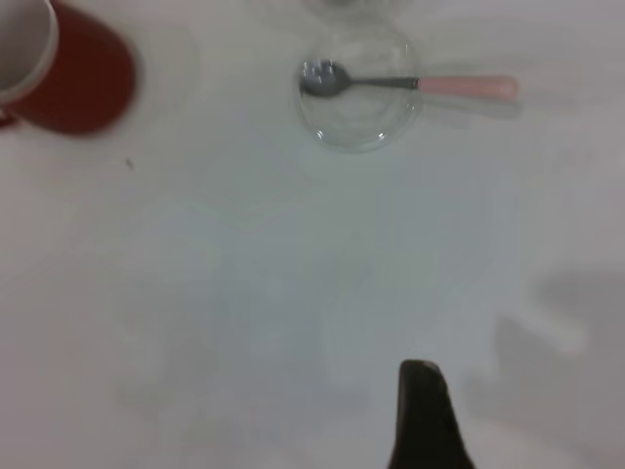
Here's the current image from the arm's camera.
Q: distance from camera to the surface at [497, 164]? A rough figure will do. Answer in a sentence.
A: The surface at [497, 164] appears at a camera distance of 15 inches.
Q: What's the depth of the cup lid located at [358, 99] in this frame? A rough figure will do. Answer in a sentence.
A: The cup lid located at [358, 99] appears at a camera distance of 16 inches.
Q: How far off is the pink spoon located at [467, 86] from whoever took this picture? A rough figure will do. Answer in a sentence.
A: The distance between the lens and the pink spoon located at [467, 86] is 14 inches.
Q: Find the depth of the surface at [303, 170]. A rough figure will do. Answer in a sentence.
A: The surface at [303, 170] lies at roughly 16 inches from the camera.
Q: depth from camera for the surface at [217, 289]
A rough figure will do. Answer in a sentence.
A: The image puts the surface at [217, 289] at a depth of 17 inches.
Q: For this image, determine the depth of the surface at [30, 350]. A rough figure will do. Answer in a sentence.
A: The camera is separated from the surface at [30, 350] by 18 inches.
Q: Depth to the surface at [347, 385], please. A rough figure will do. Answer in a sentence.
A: The distance from the camera to the surface at [347, 385] comes out to 15 inches.
